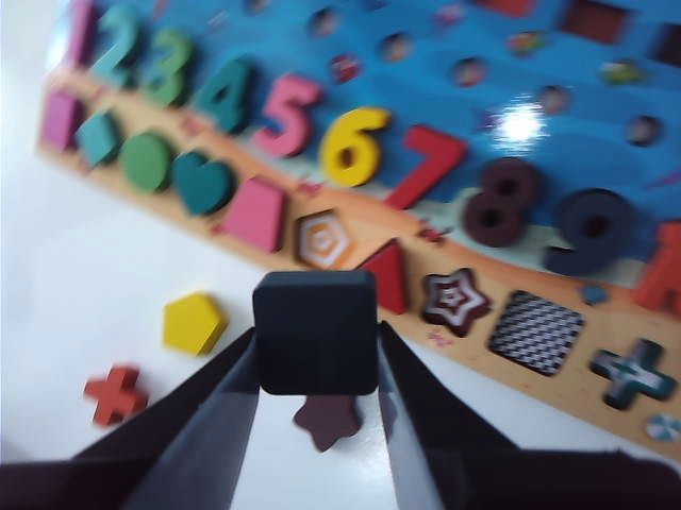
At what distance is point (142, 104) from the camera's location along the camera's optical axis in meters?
0.281

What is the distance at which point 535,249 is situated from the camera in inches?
9.07

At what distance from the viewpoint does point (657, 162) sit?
0.204 meters

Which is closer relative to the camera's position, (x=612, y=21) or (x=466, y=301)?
(x=612, y=21)

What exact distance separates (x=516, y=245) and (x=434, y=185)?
0.049 meters

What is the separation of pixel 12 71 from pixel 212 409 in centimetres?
33.8

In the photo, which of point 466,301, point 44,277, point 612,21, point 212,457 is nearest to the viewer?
point 212,457

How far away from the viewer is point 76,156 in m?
0.303

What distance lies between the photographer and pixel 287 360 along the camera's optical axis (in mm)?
114

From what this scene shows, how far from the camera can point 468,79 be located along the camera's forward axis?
0.225 meters

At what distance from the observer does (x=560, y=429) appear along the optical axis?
0.240 meters

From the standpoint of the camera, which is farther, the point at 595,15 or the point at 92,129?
the point at 92,129

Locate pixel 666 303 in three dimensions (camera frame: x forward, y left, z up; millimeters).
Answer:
(215, -141, -22)

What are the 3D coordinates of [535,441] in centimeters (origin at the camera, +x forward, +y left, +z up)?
(24.1, -9.4, -9.3)

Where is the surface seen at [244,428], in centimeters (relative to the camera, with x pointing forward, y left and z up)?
(10.1, 2.1, -3.6)

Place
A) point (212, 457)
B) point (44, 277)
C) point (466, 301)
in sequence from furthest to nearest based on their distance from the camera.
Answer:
1. point (44, 277)
2. point (466, 301)
3. point (212, 457)

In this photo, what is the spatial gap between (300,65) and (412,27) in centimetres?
5.9

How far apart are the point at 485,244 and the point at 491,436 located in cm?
17.3

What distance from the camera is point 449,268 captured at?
0.814ft

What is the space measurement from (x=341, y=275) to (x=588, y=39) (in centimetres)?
16.7

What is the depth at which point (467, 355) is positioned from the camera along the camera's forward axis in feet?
0.820

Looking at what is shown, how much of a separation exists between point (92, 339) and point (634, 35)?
331 millimetres

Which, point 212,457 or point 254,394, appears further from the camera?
point 254,394
